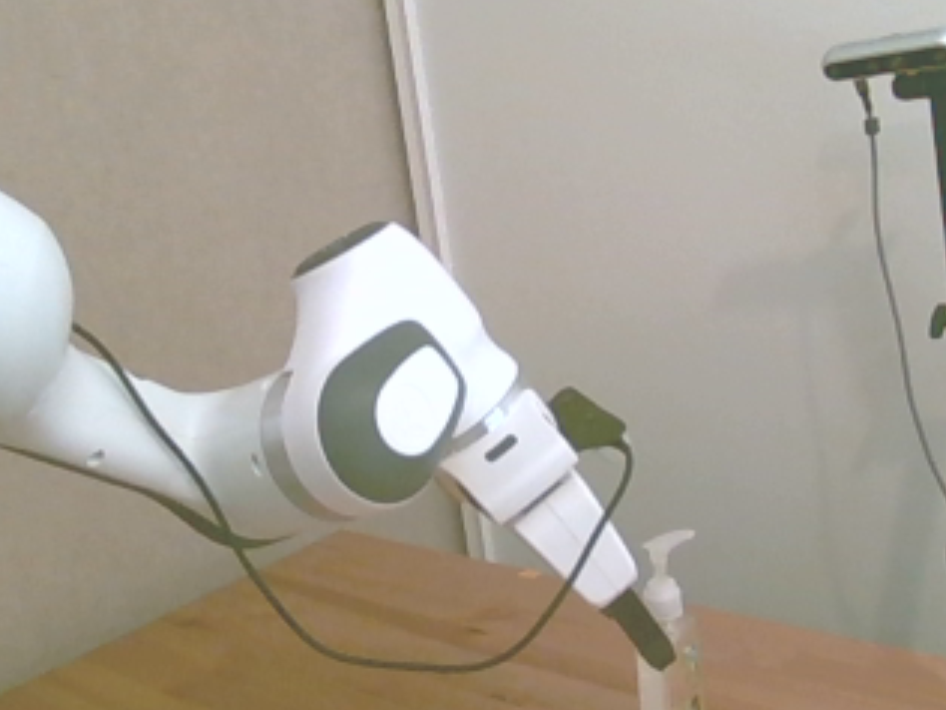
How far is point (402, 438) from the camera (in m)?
0.634
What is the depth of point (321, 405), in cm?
61.9
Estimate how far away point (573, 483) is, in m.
0.692
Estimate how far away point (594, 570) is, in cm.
69.5
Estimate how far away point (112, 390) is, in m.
0.643
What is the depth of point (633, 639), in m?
0.769
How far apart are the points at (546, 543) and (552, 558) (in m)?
0.010
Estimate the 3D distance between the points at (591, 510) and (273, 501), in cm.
18.3
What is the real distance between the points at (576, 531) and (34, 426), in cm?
30.1
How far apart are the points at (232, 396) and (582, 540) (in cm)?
22.3
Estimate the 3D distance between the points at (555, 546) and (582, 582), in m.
0.028
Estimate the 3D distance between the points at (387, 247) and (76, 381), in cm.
18.7
